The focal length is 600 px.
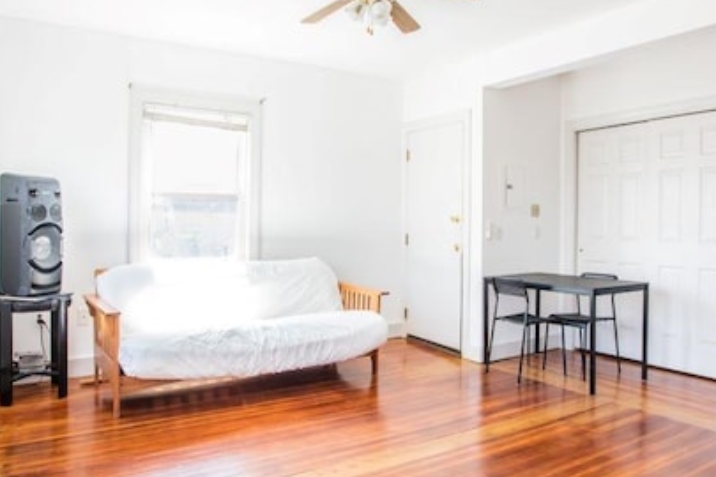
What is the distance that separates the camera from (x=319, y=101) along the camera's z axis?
529 centimetres

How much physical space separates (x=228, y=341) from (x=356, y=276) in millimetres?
1971

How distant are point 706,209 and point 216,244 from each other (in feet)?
12.2

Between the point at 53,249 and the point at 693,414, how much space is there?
391 centimetres

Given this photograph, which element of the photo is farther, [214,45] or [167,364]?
[214,45]

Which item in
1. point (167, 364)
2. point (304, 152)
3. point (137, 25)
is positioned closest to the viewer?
point (167, 364)

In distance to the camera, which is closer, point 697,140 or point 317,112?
point 697,140

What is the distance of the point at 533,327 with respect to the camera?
5.13m

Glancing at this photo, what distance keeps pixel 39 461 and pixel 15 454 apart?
174 millimetres

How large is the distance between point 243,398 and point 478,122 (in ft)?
9.19

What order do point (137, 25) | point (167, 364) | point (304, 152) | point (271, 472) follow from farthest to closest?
point (304, 152) → point (137, 25) → point (167, 364) → point (271, 472)

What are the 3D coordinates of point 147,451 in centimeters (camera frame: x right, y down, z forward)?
(-102, 104, 288)

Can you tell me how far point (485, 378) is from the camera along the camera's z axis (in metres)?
4.23

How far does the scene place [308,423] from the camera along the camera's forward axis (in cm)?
329

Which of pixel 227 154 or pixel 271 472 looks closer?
pixel 271 472

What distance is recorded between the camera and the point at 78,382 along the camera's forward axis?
13.4 ft

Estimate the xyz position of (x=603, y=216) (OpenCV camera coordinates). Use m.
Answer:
(2.10, -0.18, 5.01)

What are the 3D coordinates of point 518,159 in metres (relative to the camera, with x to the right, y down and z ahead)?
(1.36, -0.65, 5.02)

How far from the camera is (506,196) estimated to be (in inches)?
195

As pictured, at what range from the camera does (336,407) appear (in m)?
3.59

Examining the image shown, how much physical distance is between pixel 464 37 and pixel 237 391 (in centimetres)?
294

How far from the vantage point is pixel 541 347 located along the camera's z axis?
5.11m

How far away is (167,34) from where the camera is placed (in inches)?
174
